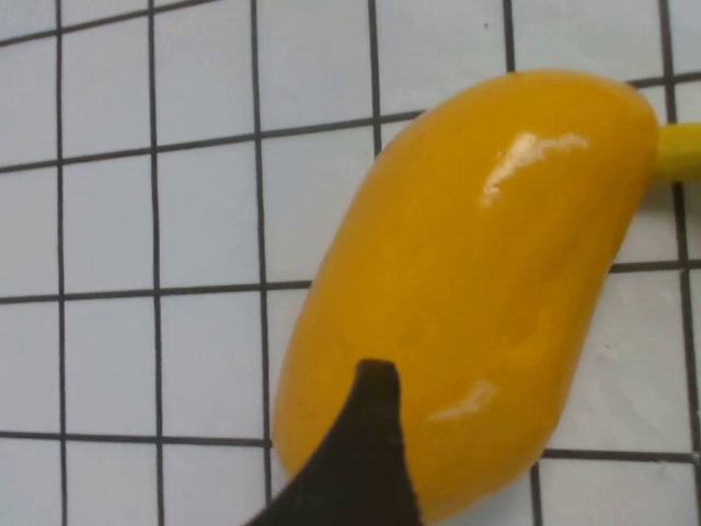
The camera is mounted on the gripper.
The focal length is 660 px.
[INFO] closer: the fruit located at (471, 285) or the spot at (26, 151): The fruit located at (471, 285).
[INFO] distance from camera to the spot at (670, 233): 166 millimeters.
[INFO] nearest to cam (the spot at (99, 498)|the spot at (535, 496)): The spot at (535, 496).
[INFO] farther object (the spot at (286, 53) | the spot at (509, 382)): The spot at (286, 53).
[INFO] range to the spot at (95, 503): 227 millimeters.
[INFO] real distance the fruit located at (471, 285) to the spot at (509, 382): 22 millimeters.
